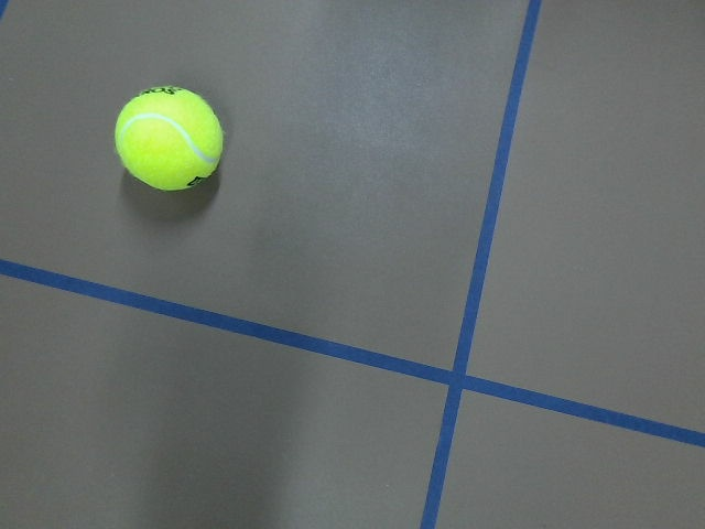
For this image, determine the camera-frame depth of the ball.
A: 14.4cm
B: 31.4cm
B
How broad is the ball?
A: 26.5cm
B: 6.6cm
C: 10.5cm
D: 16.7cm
B
